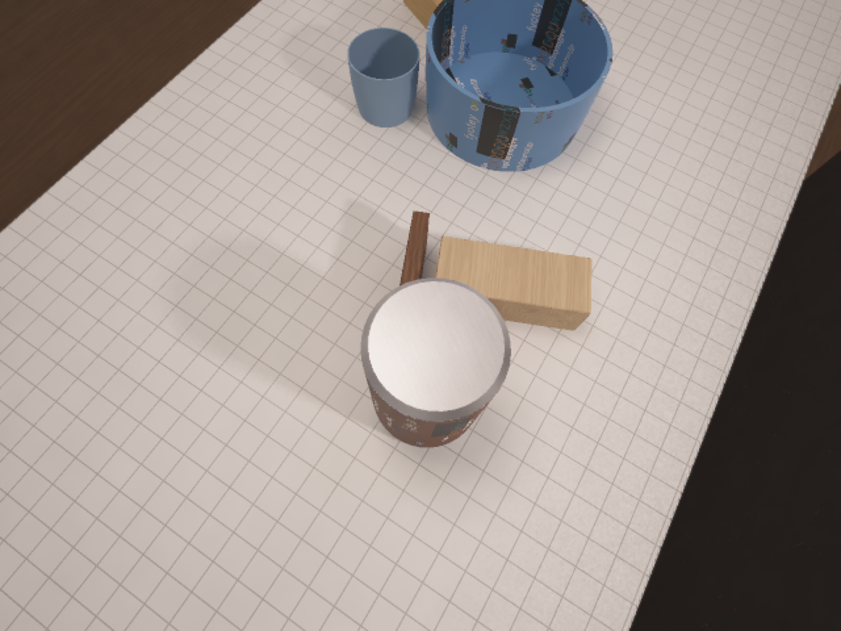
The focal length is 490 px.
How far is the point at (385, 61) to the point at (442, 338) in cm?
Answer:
Approximately 29.7 cm
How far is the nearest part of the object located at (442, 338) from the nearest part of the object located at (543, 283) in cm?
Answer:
Approximately 2.6 cm
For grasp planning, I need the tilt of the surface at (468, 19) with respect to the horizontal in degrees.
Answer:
Approximately 88°
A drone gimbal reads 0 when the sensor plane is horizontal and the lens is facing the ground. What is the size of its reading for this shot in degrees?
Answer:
Approximately 22°
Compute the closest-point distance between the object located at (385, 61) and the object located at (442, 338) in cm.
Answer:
Approximately 19.5 cm
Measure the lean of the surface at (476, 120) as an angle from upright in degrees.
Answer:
Approximately 1°
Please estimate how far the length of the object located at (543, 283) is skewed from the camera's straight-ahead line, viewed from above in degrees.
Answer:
Approximately 86°
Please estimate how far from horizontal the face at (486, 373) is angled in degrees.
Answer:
Approximately 0°
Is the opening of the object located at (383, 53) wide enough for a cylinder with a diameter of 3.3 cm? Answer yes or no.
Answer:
Yes
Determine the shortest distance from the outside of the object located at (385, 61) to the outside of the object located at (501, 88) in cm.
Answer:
Approximately 0.5 cm
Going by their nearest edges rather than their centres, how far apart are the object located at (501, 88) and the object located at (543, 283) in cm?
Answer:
Approximately 8.9 cm
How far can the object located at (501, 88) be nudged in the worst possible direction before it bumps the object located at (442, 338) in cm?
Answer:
Approximately 15.8 cm
